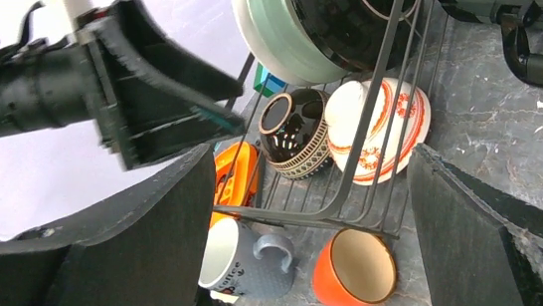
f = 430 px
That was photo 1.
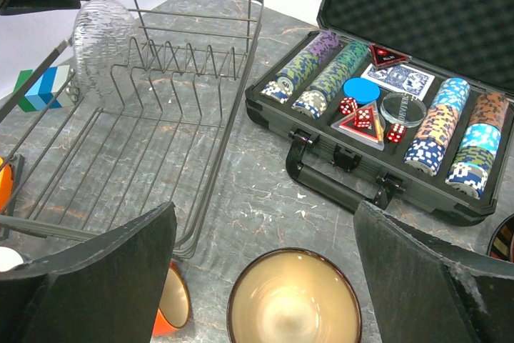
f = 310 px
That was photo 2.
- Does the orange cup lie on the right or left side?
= left
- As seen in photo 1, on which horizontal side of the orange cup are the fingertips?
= left
